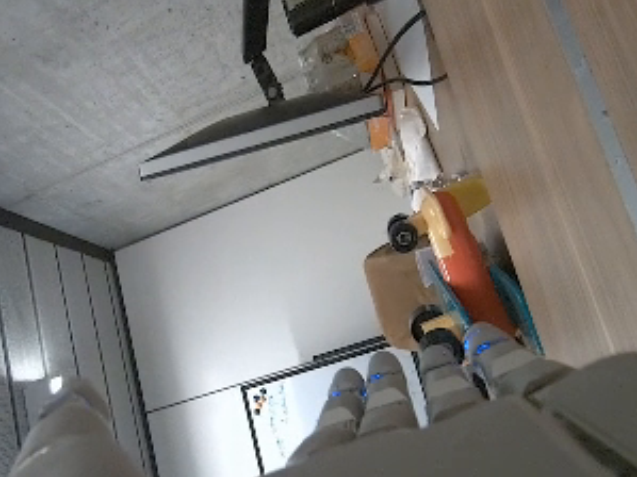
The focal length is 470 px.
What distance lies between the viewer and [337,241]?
8.014ft

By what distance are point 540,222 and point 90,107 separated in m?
1.543

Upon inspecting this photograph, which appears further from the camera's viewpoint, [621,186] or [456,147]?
[456,147]

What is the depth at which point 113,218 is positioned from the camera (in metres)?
2.328

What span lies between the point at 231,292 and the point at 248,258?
0.189 meters

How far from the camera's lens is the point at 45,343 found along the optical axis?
74.25 inches

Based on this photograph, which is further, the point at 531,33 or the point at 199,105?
the point at 199,105

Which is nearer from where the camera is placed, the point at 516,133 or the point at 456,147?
the point at 516,133

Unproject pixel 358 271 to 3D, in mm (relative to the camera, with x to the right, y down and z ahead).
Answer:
(190, 164, 2391)

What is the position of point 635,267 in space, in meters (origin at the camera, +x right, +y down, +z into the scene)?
(0.187, 0.019, 0.306)

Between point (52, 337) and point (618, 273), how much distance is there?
7.029ft

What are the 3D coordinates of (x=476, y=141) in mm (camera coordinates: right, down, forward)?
(171, -94, 569)

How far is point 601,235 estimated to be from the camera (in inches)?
13.32

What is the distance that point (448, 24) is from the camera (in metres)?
0.559

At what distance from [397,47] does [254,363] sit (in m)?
1.716

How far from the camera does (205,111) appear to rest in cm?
183.6

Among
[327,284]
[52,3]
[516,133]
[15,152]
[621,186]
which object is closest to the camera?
[621,186]

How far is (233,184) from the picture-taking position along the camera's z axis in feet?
7.992

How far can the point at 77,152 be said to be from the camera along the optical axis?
1772 mm

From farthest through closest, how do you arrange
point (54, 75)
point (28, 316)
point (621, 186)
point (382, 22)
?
point (28, 316)
point (54, 75)
point (382, 22)
point (621, 186)

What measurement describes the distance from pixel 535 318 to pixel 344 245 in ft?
6.289

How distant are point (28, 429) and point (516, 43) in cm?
194.8

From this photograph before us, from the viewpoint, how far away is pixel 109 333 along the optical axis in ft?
7.708
